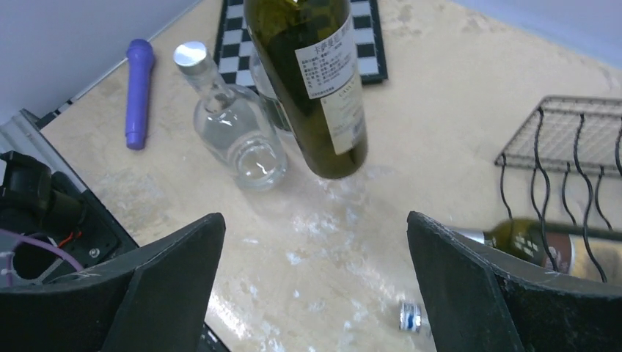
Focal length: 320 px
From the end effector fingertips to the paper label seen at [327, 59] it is 13.5 centimeters.
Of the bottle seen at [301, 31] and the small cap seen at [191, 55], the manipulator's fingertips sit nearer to the bottle.
